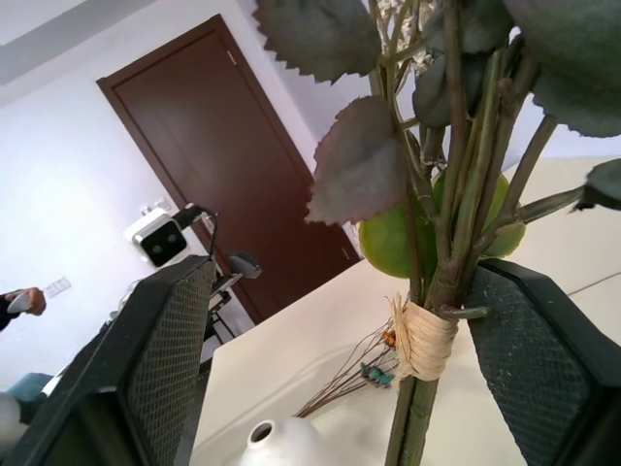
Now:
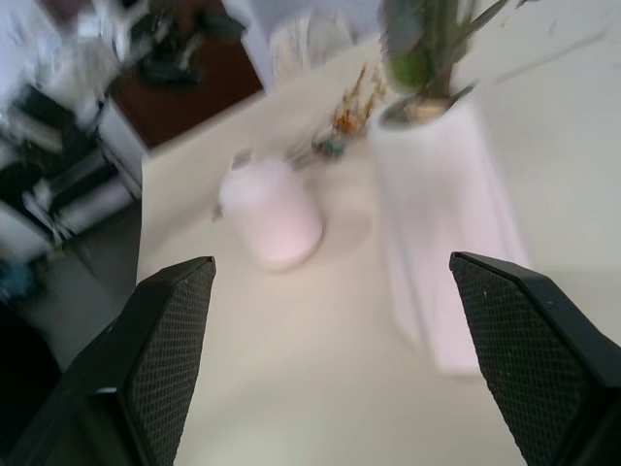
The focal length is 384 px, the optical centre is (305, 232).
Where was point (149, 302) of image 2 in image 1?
on the gripper
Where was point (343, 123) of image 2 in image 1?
[392, 338]
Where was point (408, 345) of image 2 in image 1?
out of view
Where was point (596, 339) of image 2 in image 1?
on the gripper
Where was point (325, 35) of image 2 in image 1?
hidden
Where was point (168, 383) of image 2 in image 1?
on the gripper
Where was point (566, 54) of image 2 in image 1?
out of view
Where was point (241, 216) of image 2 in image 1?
out of view
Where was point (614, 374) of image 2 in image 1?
on the gripper
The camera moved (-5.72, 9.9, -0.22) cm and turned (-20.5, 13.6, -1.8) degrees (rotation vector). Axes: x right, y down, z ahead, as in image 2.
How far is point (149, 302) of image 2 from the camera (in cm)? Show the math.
Match in image 1: it moves with the camera, so can't triangulate
Estimated depth ≈ 7.1 cm
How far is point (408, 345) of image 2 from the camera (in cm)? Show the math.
Match in image 1: out of view, so can't triangulate
Estimated depth ≈ 24.9 cm
